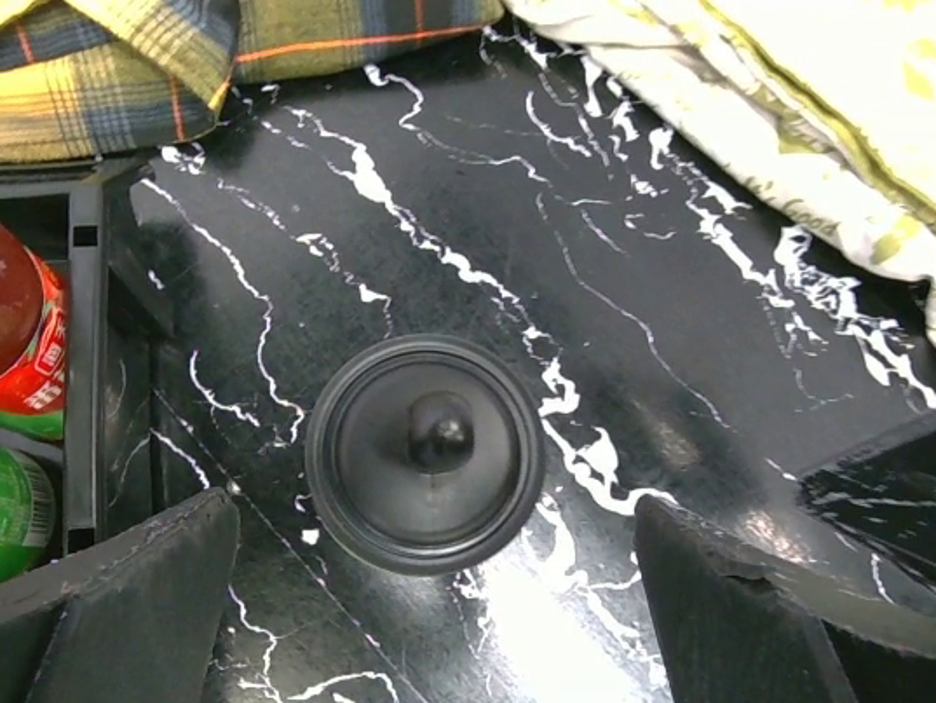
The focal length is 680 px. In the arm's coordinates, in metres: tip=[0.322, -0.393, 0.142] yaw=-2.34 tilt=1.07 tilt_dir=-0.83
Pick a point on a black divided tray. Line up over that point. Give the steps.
Black divided tray: at (119, 321)
Going straight down, the gripper lands at: (432, 517)
Error right in the picture ≈ -0.104 m
Error up in the picture ≈ 0.070 m
Picture right, in the arm's axes = (cos(yaw), sin(yaw)) = (cos(-2.34), sin(-2.34)) = (-0.696, -0.718)
Picture up, in the arm's axes = (-sin(yaw), cos(yaw)) = (0.718, -0.696)
Move = error right × picture right + error up × picture up = -0.104 × (-0.696, -0.718) + 0.070 × (0.718, -0.696) = (0.123, 0.026) m
Goal = tip + move = (0.322, -0.393) + (0.123, 0.026) = (0.445, -0.367) m
Length of the move = √(0.123² + 0.026²) = 0.126 m
Lined up before the move (within 0.02 m)? 0.126 ≥ 0.02, so no
